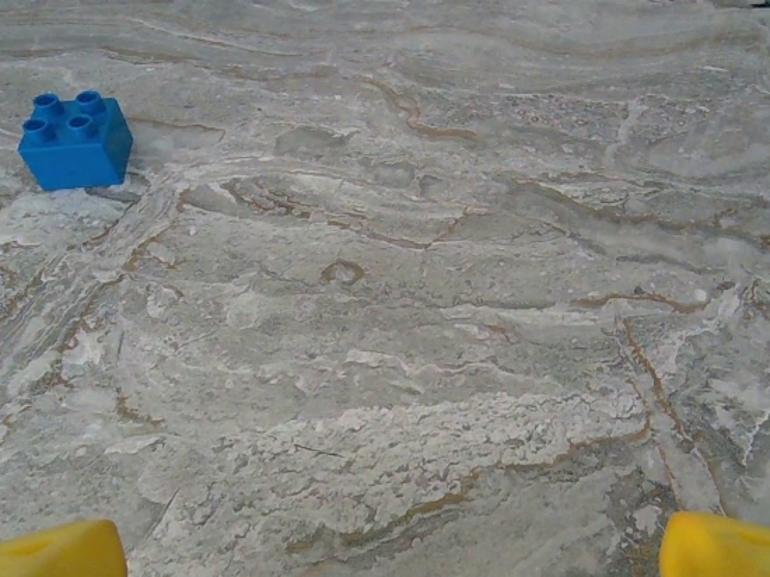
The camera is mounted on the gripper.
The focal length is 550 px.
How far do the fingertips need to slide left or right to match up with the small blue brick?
11.9cm left

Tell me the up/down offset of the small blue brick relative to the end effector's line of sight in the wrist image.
5.2cm up

